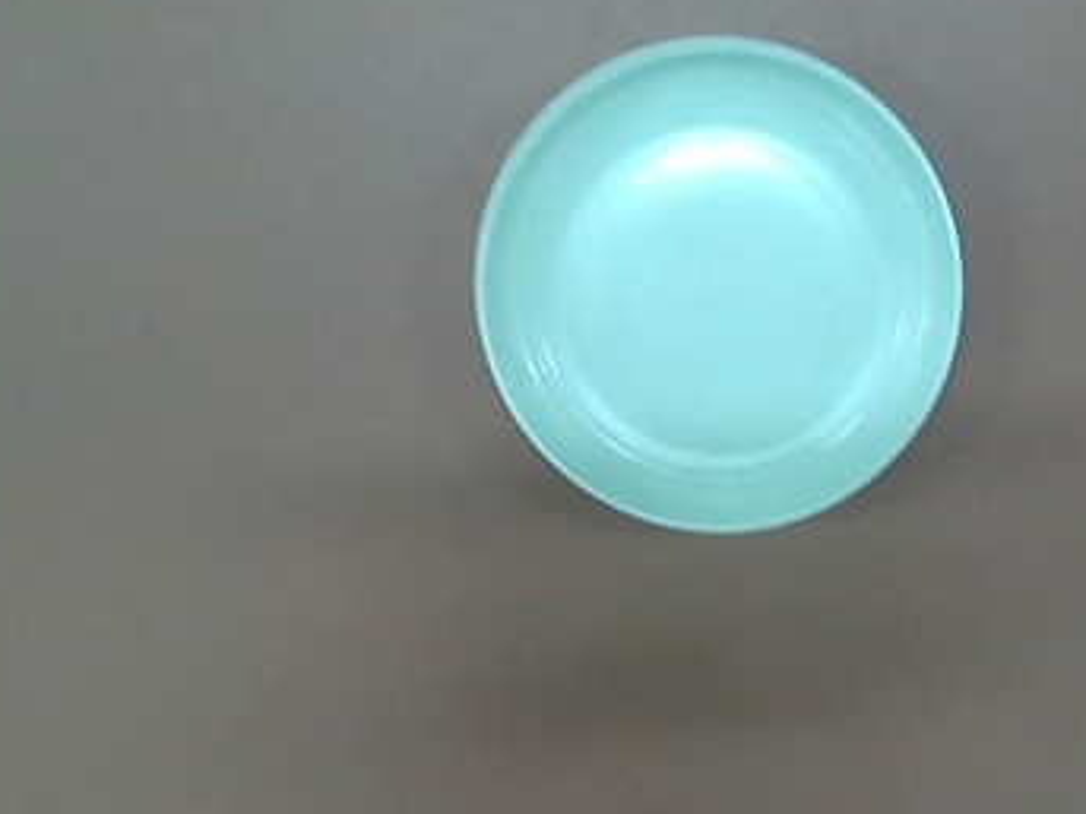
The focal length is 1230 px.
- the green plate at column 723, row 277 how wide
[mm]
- 197 mm
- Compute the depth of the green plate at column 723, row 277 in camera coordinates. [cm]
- 51.8 cm
